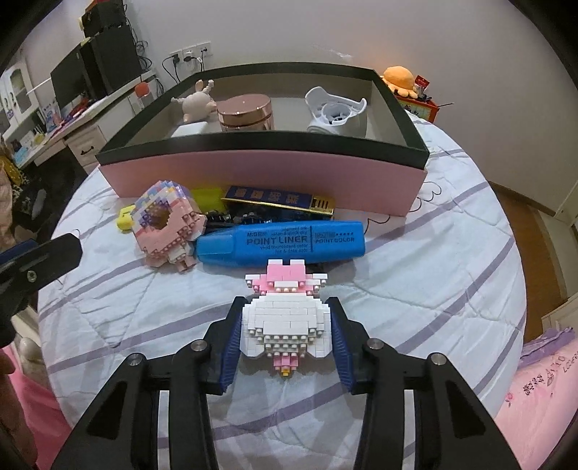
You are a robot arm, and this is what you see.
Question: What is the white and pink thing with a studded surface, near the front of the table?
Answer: It looks like a small model built from toy bricks.

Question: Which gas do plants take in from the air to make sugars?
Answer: Plants take in carbon dioxide to make sugars.

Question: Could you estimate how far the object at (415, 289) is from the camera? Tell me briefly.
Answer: Looks like 4.8 inches.

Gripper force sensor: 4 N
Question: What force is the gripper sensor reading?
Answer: 4 N

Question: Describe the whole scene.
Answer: A grey table with a wood-like grain holds an open container with a dark rim and several small, colourful items in front of it. Black gripper parts reach in from the bottom and left edges of the photo. More clutter and patterned fabric can be seen around the table.

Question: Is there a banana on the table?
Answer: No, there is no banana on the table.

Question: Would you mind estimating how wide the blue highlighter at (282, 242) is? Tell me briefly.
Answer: Close to 0.8 inches.

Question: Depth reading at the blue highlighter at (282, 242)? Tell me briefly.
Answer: The depth is 5.0 inches.

